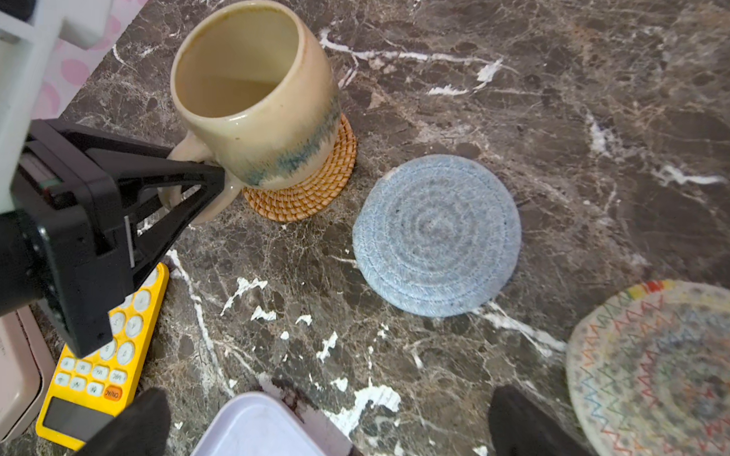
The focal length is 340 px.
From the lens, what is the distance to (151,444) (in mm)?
82

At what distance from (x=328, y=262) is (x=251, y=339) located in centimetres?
8.0

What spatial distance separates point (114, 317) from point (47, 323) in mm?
104

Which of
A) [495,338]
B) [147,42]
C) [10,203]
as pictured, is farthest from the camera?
[147,42]

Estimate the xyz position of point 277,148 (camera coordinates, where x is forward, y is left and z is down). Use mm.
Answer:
(188, 51, -43)

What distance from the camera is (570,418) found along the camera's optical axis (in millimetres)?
201

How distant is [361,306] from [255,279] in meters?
0.088

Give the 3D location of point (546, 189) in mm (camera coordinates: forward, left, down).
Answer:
(234, -116, -24)

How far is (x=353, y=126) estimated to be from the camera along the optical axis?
27.8 cm

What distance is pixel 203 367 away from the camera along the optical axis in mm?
253

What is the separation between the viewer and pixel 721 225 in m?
0.210

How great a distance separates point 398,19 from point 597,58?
0.500 ft

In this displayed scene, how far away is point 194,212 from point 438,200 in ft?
0.522

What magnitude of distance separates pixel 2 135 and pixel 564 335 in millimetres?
272

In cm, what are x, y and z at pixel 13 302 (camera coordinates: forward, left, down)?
(11.3, 13.2, 2.7)

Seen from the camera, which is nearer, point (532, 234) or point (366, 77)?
point (532, 234)

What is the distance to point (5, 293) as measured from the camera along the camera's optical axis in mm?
109

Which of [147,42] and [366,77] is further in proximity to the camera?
[147,42]

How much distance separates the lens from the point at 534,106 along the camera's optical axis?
25.0 centimetres

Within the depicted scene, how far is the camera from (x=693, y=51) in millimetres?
237

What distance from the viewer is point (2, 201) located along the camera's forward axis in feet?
0.338

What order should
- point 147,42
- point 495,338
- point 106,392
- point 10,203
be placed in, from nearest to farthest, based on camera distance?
point 10,203
point 495,338
point 106,392
point 147,42
